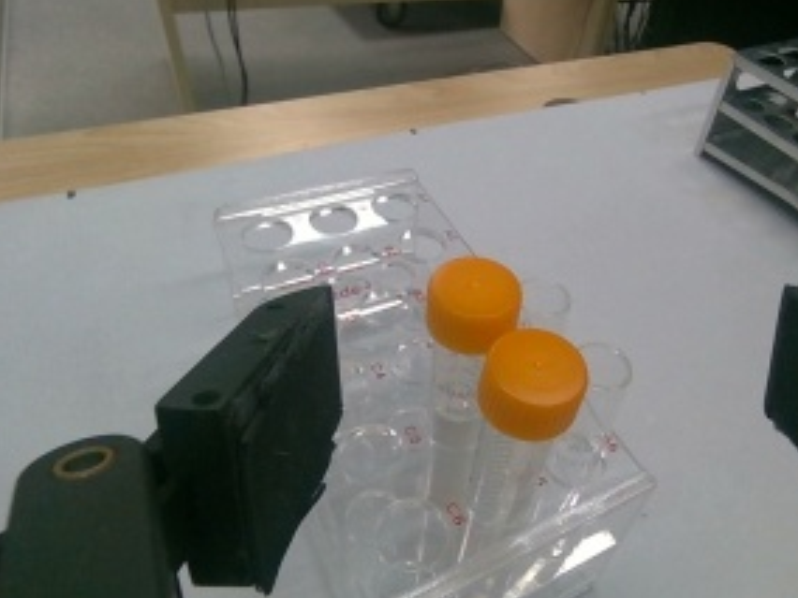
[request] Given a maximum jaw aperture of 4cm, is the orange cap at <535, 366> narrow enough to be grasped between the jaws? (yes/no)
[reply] Yes
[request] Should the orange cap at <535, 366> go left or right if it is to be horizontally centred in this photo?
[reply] left
